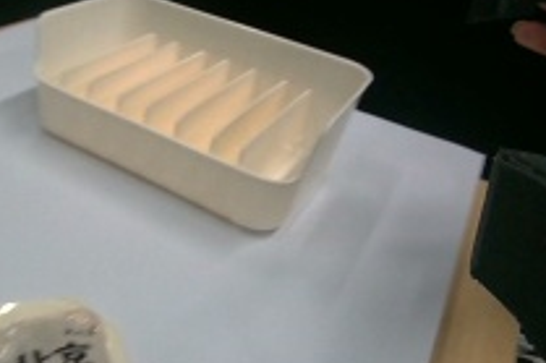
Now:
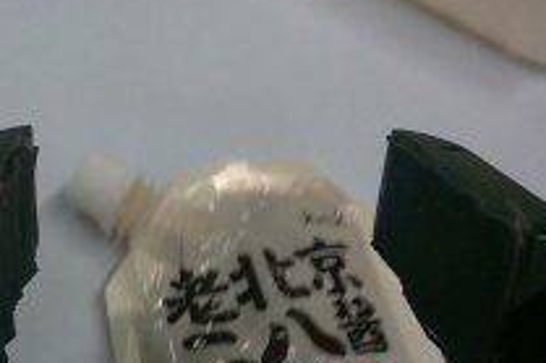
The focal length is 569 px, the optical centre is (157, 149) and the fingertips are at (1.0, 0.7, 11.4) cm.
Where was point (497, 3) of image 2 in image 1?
[217, 193]
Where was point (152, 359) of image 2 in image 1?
out of view
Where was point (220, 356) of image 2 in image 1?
out of view
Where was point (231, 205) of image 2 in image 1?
[19, 326]
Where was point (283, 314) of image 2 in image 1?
out of view
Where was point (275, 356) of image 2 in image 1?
out of view
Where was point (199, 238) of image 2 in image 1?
out of view
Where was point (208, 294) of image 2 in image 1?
out of view
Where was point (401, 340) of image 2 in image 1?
out of view
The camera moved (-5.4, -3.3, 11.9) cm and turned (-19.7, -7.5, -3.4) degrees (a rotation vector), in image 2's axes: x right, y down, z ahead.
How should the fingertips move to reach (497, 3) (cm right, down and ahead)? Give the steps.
Match in image 1: (217, 193)
Lens distortion: small
Corrected for the turn = (217, 193) rotated by (19.7, 7.5, 3.4) degrees = (301, -2)
Parallax in x = 301 - 497 = -196 px
Pixels from centre = 301 - 157 = 144 px
Depth = (focal length * move right - pixels from centre * move ahead) / parallax = (569 * (-5.4) - 144 * 11.9) / (-196) = (-3072.6 - 1713.6) / (-196) = -4786.2 / (-196) = 24.4 cm
Right of the camera: about 14.8 cm
Down from the camera: about -6.3 cm
Offset = (right, down, depth) - fingertips = (14.8, -6.3, 24.4) - (1.0, 0.7, 11.4) = (13.8, -7.0, 13.0) cm
Between the fingers? no
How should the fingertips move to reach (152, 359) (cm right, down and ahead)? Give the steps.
Match in image 1: out of view, so can't triangulate
Depth: about 14.8 cm
Right of the camera = (x - centre x) * depth / focal length = (152 - 157) * 14.8 / 569 = -0.1 cm
Down from the camera = (y - centre y) * depth / focal length = (359 - 149) * 14.8 / 569 = 5.5 cm
Offset = (right, down, depth) - fingertips = (-0.1, 5.5, 14.8) - (1.0, 0.7, 11.4) = (-1.1, 4.8, 3.4) cm
Between the fingers? no
